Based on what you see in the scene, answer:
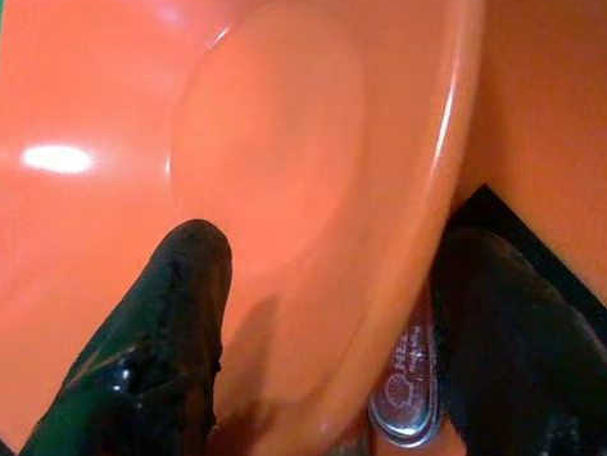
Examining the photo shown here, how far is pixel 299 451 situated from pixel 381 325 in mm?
22

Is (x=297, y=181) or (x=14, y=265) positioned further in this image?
(x=14, y=265)

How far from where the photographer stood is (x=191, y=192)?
0.591 feet

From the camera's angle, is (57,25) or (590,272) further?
(57,25)

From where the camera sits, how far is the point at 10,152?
0.629 feet

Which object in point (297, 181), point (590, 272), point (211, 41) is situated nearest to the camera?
point (590, 272)

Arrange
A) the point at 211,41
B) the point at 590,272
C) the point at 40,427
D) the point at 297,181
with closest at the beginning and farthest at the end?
the point at 40,427 < the point at 590,272 < the point at 297,181 < the point at 211,41

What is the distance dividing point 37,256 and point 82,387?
14.9 cm

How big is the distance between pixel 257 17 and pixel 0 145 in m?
0.111

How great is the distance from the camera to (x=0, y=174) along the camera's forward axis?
193 millimetres

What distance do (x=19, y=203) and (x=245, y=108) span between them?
9.9 centimetres

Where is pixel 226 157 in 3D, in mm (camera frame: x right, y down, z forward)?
(-25, -23, 167)

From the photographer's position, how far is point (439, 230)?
0.223 feet

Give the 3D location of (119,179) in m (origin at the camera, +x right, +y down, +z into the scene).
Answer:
(-0.069, -0.018, 0.193)

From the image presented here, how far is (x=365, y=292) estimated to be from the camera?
0.239ft

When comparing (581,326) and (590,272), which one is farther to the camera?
(590,272)

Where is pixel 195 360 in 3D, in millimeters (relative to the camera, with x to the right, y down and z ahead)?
(-14, 17, 68)

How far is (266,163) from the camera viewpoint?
0.502 feet

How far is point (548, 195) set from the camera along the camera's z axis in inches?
4.20

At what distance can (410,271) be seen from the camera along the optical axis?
0.217 feet

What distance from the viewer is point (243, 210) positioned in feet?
0.525

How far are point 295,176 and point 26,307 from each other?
0.114 m
